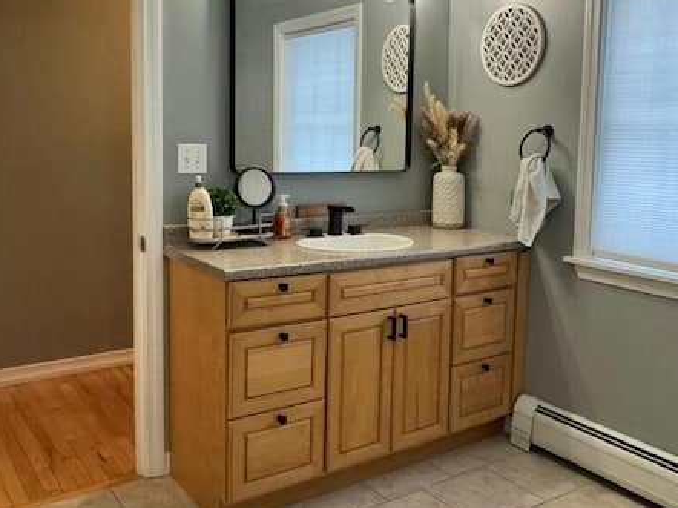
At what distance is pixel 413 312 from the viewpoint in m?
2.65

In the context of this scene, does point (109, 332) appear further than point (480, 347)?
Yes

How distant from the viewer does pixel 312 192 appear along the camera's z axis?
2.95 meters

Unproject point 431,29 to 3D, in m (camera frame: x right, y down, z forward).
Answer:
(0.42, -1.02, 3.19)

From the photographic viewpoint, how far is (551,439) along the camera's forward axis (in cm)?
291

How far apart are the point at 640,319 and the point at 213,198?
162 cm

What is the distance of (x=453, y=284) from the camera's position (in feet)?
9.03

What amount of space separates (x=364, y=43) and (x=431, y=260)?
3.28ft

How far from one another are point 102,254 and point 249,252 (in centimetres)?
162

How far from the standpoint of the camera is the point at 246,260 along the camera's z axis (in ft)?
7.75

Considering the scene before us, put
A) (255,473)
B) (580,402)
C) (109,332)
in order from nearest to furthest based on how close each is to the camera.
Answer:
(255,473) → (580,402) → (109,332)

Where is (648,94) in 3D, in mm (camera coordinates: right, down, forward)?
(1126, -580, 2531)

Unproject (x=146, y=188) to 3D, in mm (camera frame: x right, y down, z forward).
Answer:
(-689, -238, 2561)

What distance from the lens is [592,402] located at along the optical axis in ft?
9.22

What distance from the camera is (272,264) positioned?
2303mm

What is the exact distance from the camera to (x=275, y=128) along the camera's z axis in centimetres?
279

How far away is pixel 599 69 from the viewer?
265 cm

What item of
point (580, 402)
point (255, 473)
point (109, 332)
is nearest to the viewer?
point (255, 473)

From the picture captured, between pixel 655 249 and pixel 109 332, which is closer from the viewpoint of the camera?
pixel 655 249

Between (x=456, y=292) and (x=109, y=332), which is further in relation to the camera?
(x=109, y=332)

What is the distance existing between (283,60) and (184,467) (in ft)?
5.13

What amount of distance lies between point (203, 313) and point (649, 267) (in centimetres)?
161

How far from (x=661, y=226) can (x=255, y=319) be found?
1.49m
